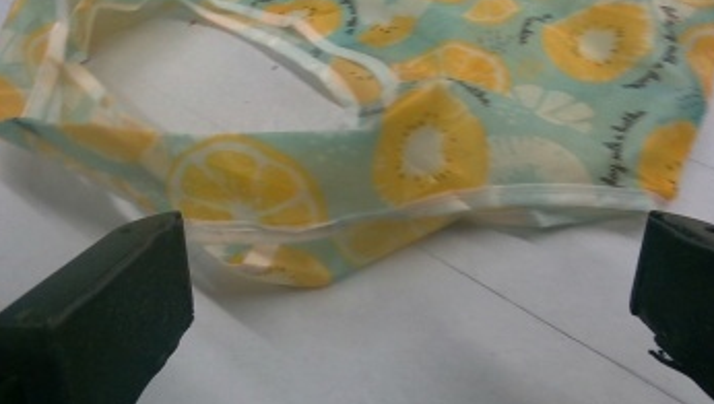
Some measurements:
How far is pixel 232,369 from where the picture was taken?
[1] 0.289 metres
[2] 0.145 metres
[3] 0.577 metres
=> [2] 0.145 metres
Guess how far pixel 310,337 is from the lens.
[1] 0.148 metres
[2] 0.094 metres
[3] 0.233 metres
[4] 0.059 metres
=> [1] 0.148 metres
Along the viewing direction, how far away is pixel 201,27?
[1] 0.174 metres
[2] 0.121 metres
[3] 0.252 metres
=> [3] 0.252 metres
Which has more distance from the camera: pixel 648,314 or pixel 65,25?
[1] pixel 65,25
[2] pixel 648,314
=> [1] pixel 65,25
